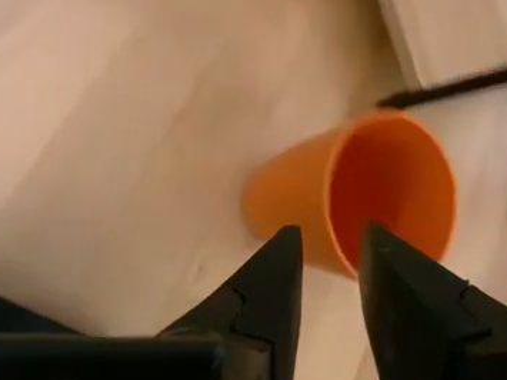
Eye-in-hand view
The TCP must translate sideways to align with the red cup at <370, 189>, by 0.034 metres to the right.
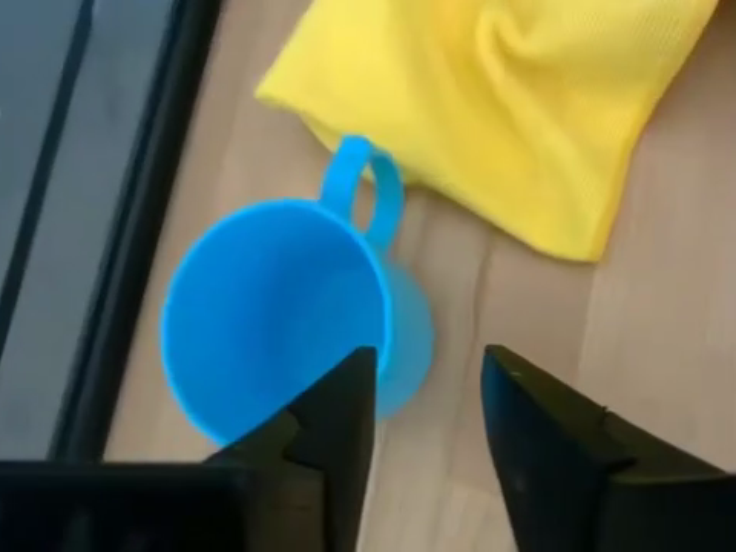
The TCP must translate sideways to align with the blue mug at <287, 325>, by 0.047 metres to the left.
